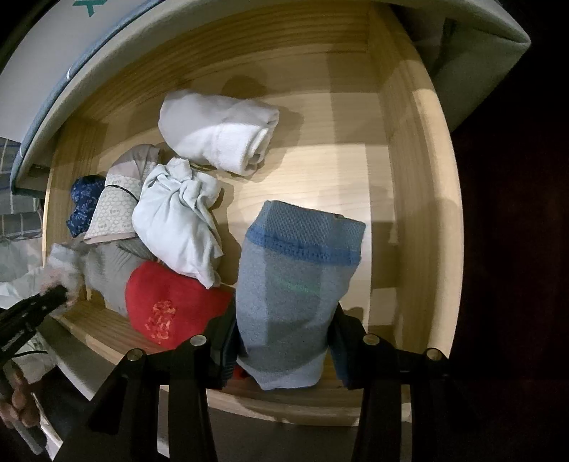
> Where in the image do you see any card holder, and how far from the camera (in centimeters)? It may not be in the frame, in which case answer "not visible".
not visible
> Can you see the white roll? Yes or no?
Yes
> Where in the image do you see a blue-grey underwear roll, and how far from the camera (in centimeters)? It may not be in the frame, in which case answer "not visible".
(295, 285), 7.8 cm
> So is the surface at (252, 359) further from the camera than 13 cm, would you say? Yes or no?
No
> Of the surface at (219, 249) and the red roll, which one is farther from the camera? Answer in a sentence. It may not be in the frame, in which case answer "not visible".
That's the surface at (219, 249).
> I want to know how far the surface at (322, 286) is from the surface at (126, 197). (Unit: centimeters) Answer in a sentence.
The distance is about 18.1 cm.
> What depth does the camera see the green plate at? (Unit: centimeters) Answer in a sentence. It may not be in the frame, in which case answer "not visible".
not visible
